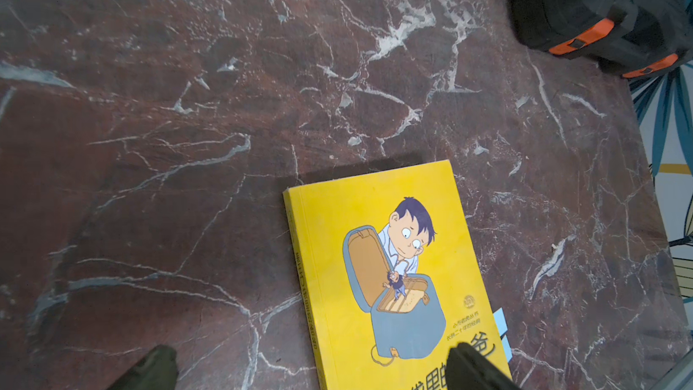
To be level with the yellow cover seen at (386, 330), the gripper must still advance 7.4 cm.
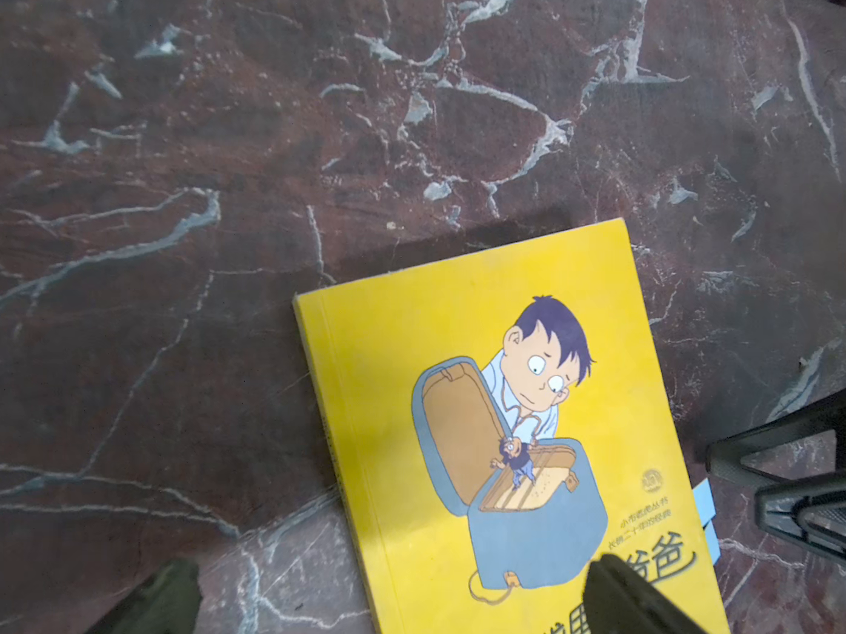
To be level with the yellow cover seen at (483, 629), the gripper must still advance 2.8 cm.
